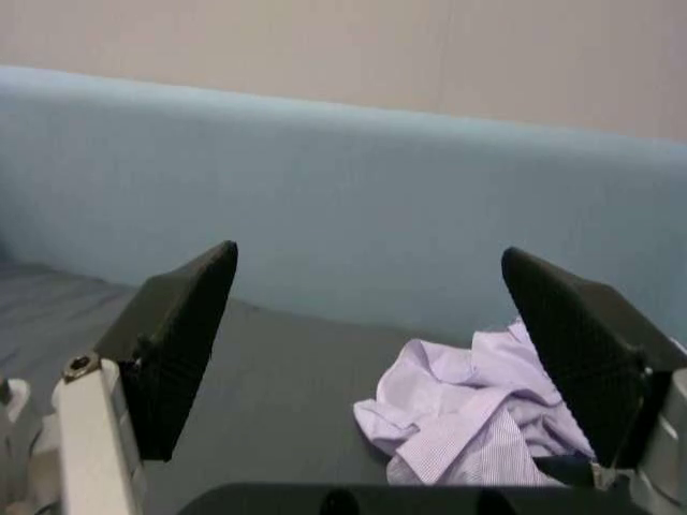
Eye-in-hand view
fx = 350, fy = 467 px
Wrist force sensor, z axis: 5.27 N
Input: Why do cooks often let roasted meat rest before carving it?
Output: Resting helps the meat keep more of its juices when it is cut.
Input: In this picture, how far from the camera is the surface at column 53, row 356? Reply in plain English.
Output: Close to 0.610 m.
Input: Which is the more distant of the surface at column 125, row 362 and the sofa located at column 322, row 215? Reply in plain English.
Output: The sofa located at column 322, row 215.
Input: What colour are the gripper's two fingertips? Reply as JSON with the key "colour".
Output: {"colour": "black"}
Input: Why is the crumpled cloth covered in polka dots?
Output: It isn't polka-dotted; the crumpled cloth has fine stripes.
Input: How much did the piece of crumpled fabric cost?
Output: The photo can't show what the fabric cost, so I can't tell.
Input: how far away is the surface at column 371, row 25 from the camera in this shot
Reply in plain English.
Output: 0.699 m or so.
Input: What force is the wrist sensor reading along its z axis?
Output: 5.27 N
